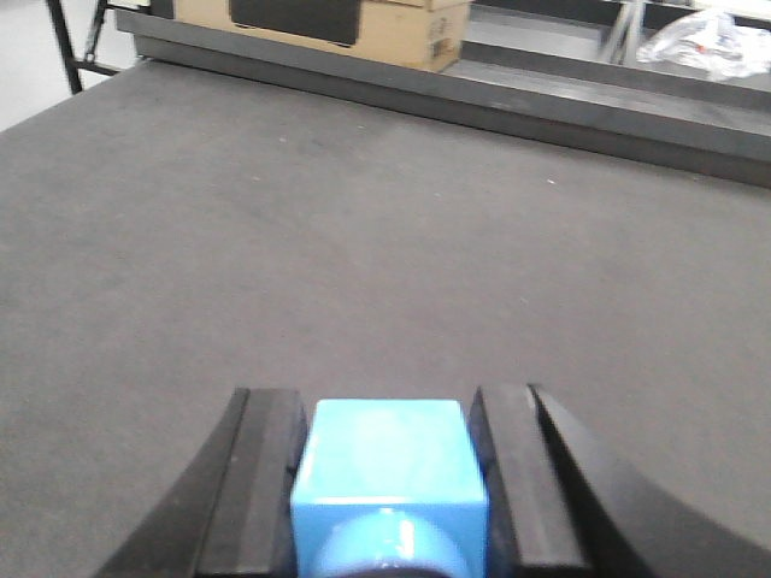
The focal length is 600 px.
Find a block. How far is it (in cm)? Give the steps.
Pixel: (387, 463)
Edge pixels: (293, 488), (486, 488)
Size in pixels = 486 - 293 = 193 px
Real size ≈ 2.9 cm
Distance = focal length × real size / size in pixels = 600 × 2.9 / 193 = 9.0 cm
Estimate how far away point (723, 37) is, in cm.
145.6
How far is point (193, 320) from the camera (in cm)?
60.7
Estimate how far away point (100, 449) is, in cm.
48.5
